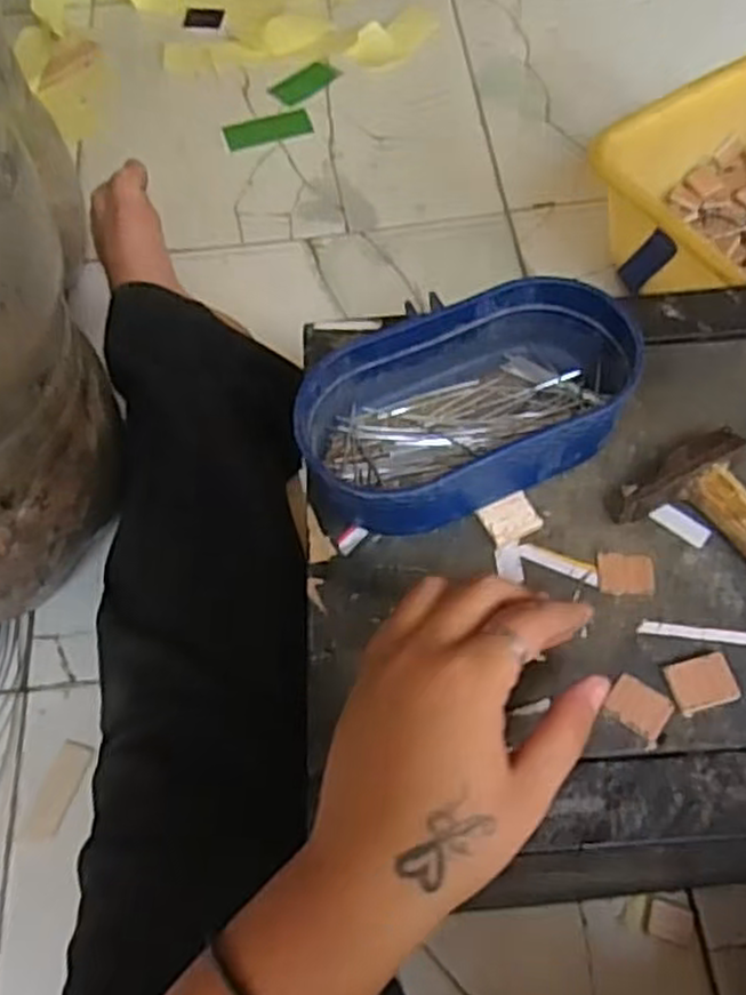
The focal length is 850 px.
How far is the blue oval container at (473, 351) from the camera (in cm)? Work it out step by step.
Opposite edges: (307, 478), (640, 335)
Actual span: about 16.7 cm
Span in pixels = sqrt((640 - 307)^2 + (478 - 335)^2) = 362 px
Depth = focal length * actual span / span in pixels = 850 * 16.7 / 362 = 39.2 cm
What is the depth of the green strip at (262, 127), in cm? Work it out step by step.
Opposite edges: (224, 141), (310, 119)
Actual span: about 8.8 cm
Span in pixels = sqrt((310 - 224)^2 + (141 - 119)^2) = 89 px
Depth = focal length * actual span / span in pixels = 850 * 8.8 / 89 = 84.0 cm
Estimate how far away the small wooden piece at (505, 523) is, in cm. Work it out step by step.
Opposite edges: (487, 533), (532, 505)
Actual span: about 2.4 cm
Span in pixels = sqrt((532 - 487)^2 + (533 - 505)^2) = 53 px
Depth = focal length * actual span / span in pixels = 850 * 2.4 / 53 = 38.5 cm
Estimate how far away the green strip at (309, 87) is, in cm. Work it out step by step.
Opposite edges: (276, 101), (334, 67)
Actual span: about 7.0 cm
Span in pixels = sqrt((334 - 276)^2 + (101 - 67)^2) = 67 px
Depth = focal length * actual span / span in pixels = 850 * 7.0 / 67 = 88.8 cm
